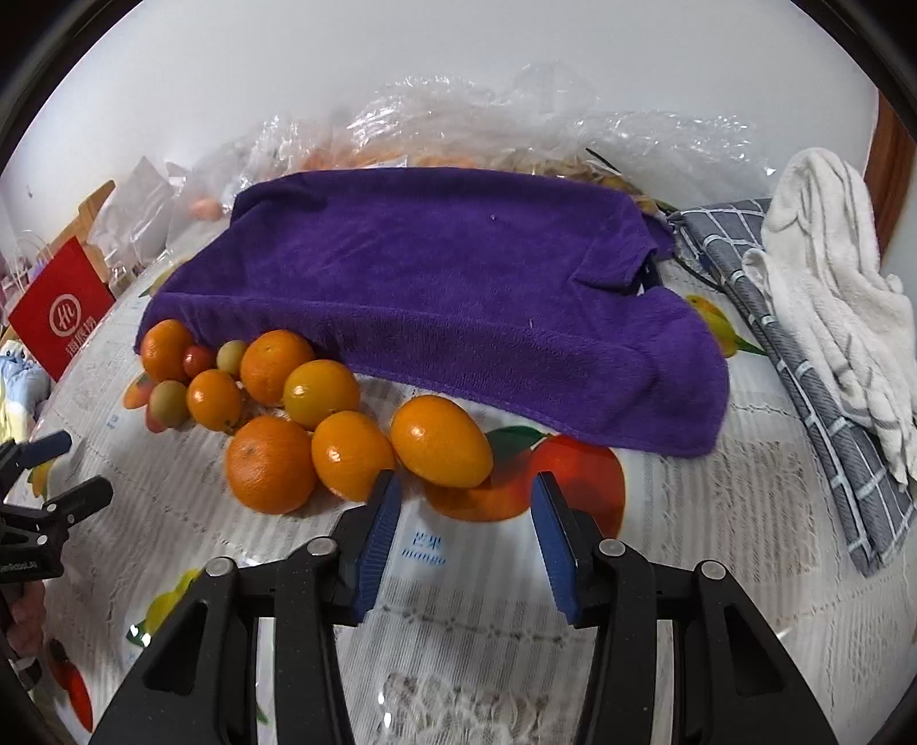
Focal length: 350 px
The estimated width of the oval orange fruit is 1.6 inches.
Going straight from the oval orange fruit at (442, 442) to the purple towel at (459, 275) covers 5.1 inches.
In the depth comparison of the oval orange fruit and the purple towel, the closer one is the oval orange fruit.
